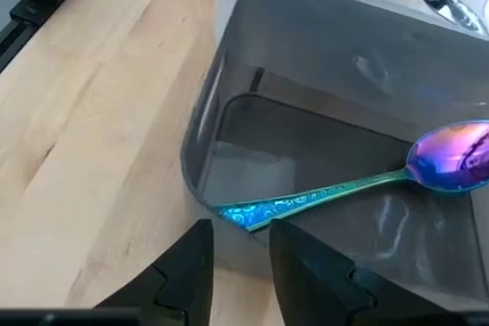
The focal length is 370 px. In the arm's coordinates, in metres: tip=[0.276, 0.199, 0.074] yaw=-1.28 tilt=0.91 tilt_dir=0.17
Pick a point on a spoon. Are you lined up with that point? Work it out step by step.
Spoon: pixel (463, 154)
Spot straight below the gripper: (204, 297)
Error right in the picture: about 0.145 m
Error up in the picture: about 0.077 m
Picture right, in the arm's axes = (cos(yaw), sin(yaw)) = (cos(-1.28), sin(-1.28)) = (0.287, -0.958)
Picture up, in the arm's axes = (-sin(yaw), cos(yaw)) = (0.958, 0.287)
Move = error right * picture right + error up * picture up = 0.145 * (0.287, -0.958) + 0.077 * (0.958, 0.287) = (0.115, -0.117) m
Target = tip + move = (0.276, 0.199) + (0.115, -0.117) = (0.391, 0.082) m
Length of the move = sqrt(0.115^2 + (-0.117)^2) = 0.164 m
Lined up (within 0.02 m)? 0.164 >= 0.02, so no
